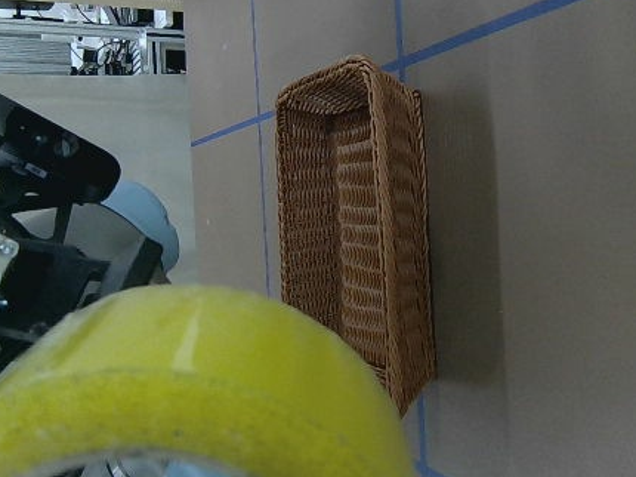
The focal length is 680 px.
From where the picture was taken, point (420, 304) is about 638 millimeters away.
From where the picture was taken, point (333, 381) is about 117 millimeters away.
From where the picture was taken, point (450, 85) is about 597 millimeters away.
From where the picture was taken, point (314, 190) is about 791 millimeters away.
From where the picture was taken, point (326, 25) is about 806 millimeters away.
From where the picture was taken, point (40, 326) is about 285 millimeters away.
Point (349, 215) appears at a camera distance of 763 millimeters.
